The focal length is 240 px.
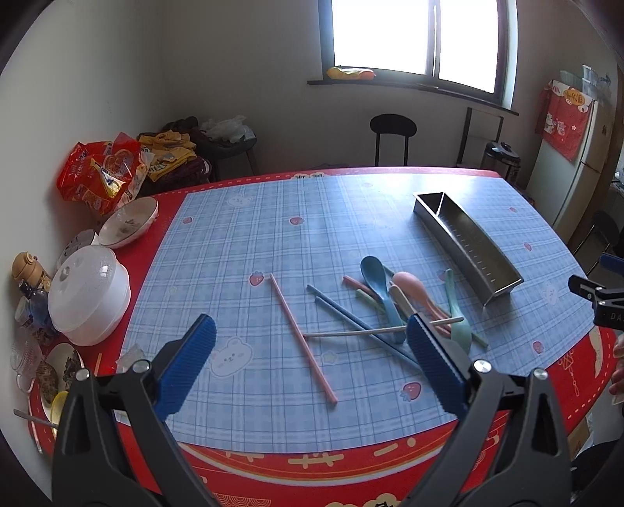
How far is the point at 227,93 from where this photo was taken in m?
1.008

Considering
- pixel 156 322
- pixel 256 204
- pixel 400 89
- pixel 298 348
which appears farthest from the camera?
pixel 400 89

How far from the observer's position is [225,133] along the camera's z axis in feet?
3.173

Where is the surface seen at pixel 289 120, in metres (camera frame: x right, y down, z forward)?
(-0.118, -0.705, 1.163)

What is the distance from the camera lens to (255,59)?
909 mm

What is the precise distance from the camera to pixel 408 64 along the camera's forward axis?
1.058m

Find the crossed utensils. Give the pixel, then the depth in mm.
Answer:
[390,307], 319 mm

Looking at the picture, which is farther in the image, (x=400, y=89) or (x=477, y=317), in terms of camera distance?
(x=400, y=89)

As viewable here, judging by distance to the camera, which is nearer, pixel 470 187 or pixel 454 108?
pixel 470 187

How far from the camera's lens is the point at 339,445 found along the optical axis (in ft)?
0.682

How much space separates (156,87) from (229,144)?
0.557 metres

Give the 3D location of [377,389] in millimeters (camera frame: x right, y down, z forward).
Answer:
(82, 172, 256)

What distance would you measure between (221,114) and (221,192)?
785mm

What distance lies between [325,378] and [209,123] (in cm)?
117.1

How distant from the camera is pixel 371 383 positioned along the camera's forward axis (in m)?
0.262

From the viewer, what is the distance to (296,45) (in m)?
0.882

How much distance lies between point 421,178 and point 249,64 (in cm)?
102.4

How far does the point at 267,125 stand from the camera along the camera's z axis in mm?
1165
